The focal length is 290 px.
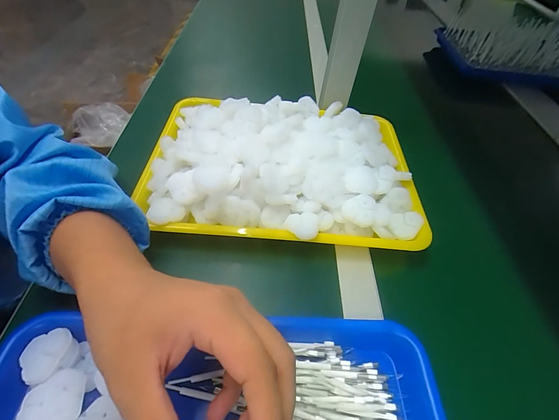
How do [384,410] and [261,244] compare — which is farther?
[261,244]

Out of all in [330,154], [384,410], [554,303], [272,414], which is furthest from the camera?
[554,303]

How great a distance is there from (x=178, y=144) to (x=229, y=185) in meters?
0.096

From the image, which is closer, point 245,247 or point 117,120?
point 245,247

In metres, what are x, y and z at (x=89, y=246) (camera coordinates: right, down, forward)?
(-0.137, 0.026, 0.210)

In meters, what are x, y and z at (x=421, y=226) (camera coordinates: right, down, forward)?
(0.158, 0.018, 0.325)

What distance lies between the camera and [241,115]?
1.218 ft

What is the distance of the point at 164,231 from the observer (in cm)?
30.3

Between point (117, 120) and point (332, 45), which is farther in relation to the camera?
point (117, 120)

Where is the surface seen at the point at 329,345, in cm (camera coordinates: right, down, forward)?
(4.4, 11.8, 25.2)

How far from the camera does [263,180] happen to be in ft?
1.082

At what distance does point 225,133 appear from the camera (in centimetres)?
35.7

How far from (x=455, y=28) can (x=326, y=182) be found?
729mm

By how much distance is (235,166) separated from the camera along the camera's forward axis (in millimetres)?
333

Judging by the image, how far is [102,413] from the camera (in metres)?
0.204

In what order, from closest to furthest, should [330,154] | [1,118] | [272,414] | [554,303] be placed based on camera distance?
[272,414] < [1,118] < [330,154] < [554,303]

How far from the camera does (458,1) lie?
1.762 m

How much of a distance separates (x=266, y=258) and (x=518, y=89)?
778 millimetres

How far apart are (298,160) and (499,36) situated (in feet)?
2.296

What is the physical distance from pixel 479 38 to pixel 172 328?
0.884 m

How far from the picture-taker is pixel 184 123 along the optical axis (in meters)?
0.403

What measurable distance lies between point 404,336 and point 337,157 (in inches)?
7.87

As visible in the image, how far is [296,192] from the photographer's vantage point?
0.339 m
